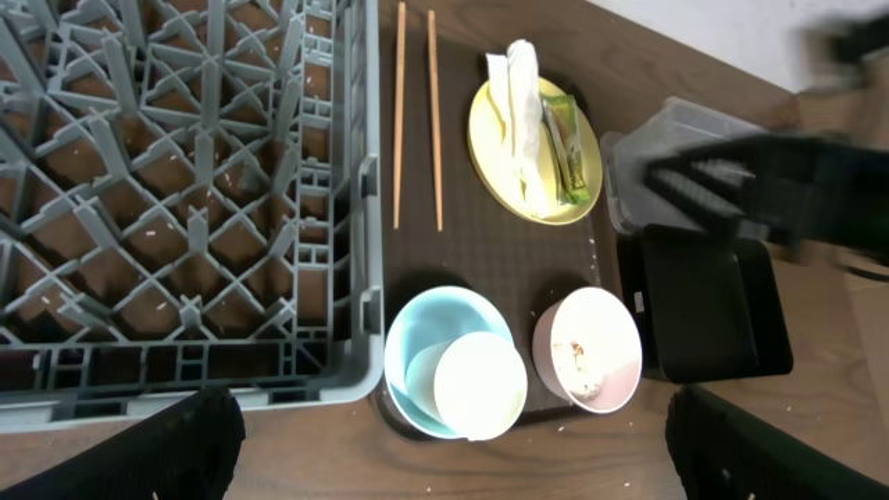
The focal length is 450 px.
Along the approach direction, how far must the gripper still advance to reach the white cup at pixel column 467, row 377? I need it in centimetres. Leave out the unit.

17.9

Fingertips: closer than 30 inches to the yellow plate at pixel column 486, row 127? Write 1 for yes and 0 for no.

1

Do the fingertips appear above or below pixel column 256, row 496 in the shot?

above

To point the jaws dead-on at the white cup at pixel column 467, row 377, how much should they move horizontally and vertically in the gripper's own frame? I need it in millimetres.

14 right / 150 down

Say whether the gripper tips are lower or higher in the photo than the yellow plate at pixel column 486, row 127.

lower

